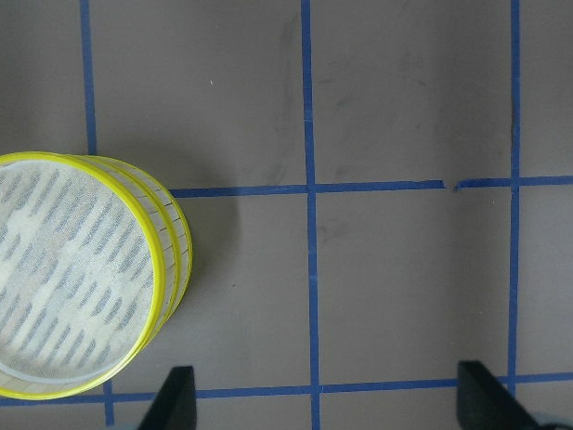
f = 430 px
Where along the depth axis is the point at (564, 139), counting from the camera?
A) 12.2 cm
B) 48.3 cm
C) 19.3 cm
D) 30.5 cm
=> B
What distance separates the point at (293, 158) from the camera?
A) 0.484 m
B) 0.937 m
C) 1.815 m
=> A
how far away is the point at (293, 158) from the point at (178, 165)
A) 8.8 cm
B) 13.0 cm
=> B
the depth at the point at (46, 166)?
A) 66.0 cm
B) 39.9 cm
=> B
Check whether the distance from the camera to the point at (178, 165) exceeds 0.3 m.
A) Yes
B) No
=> A
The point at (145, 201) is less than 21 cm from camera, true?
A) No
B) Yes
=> A
